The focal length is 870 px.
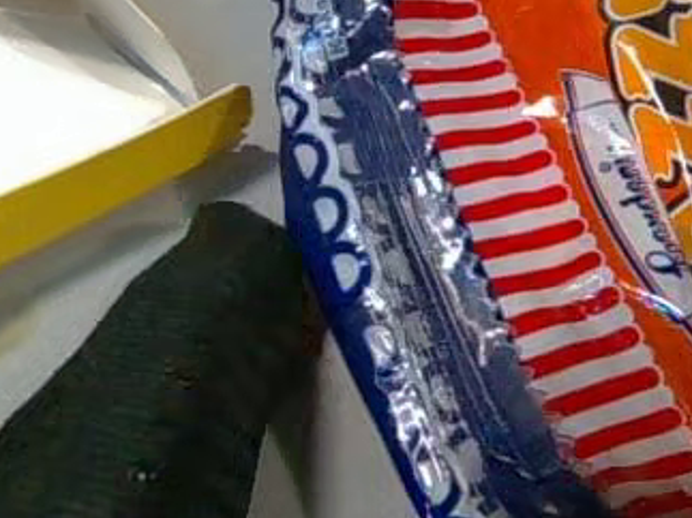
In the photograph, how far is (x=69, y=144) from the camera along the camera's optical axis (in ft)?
0.346

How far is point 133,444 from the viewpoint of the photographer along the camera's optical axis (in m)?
0.067

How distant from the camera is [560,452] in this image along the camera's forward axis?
8.2 centimetres

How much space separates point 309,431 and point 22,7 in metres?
0.067

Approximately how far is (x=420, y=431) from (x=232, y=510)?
20 mm

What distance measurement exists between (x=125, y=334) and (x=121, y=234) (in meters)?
0.025

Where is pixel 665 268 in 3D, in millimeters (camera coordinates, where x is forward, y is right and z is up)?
(92, 35, -1)

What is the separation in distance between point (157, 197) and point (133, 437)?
0.142 feet

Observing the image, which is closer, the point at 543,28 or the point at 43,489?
the point at 43,489

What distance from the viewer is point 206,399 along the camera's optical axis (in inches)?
2.94

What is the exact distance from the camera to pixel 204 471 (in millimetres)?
72

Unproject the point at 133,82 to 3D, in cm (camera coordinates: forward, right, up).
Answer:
(11.3, -2.7, 2.3)

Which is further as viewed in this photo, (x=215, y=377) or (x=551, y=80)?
(x=551, y=80)

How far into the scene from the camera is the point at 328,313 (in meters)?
0.094

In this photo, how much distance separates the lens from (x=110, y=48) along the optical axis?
11.6cm

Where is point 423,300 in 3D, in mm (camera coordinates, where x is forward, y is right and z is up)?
(91, 8, -4)

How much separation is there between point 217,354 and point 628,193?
5.0 centimetres

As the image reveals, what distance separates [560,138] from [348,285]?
31 mm

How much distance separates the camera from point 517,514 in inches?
3.21

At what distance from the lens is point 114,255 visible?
3.90 inches

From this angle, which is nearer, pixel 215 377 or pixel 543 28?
pixel 215 377
